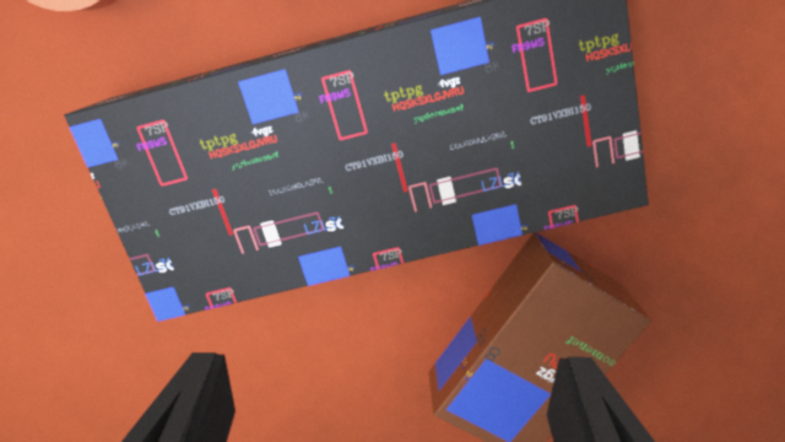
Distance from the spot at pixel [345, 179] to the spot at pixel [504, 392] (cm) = 15
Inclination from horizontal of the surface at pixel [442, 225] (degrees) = 0
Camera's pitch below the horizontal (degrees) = 69
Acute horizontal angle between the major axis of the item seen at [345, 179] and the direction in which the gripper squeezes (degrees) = 15
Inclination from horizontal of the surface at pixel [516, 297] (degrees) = 89
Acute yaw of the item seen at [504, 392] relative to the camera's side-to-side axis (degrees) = 58
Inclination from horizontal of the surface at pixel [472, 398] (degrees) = 0
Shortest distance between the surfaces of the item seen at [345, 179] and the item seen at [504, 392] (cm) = 2
